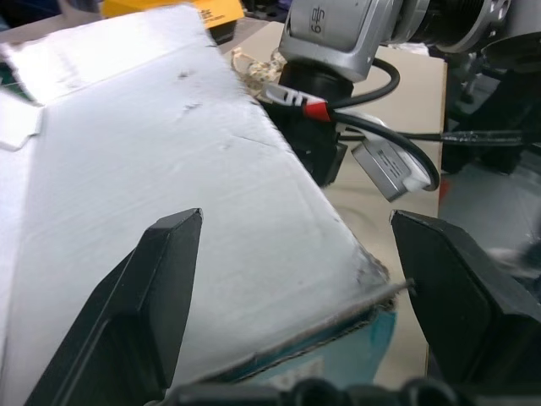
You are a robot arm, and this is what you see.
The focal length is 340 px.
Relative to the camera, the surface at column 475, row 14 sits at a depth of 21.8 cm.
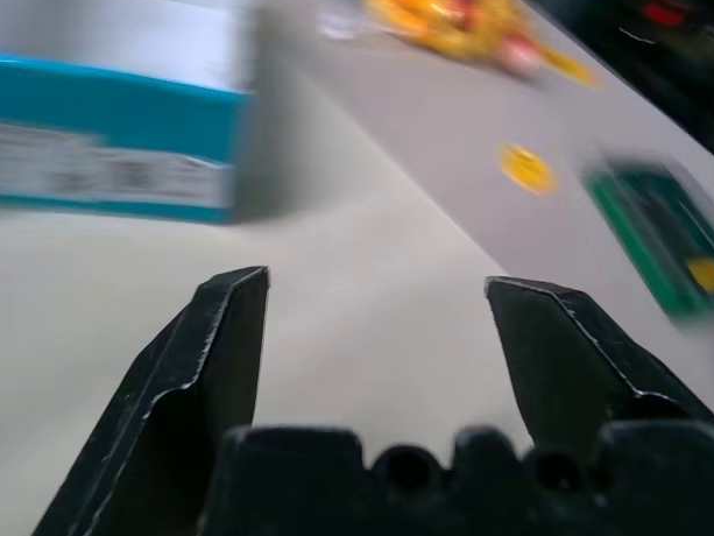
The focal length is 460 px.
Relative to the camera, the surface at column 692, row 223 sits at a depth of 37.3 cm.
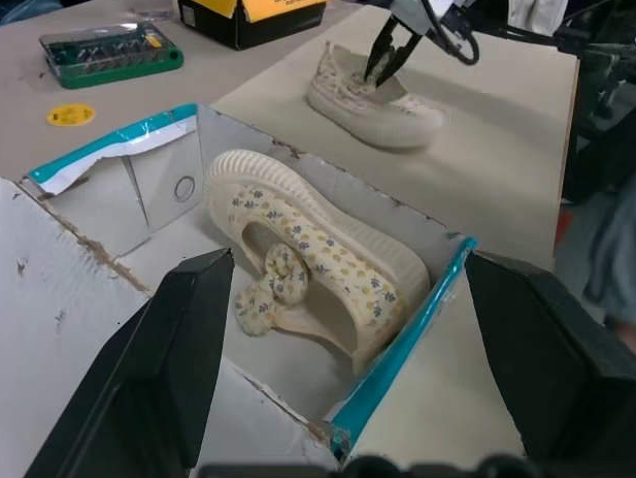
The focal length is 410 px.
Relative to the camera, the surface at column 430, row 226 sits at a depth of 23.0 cm.
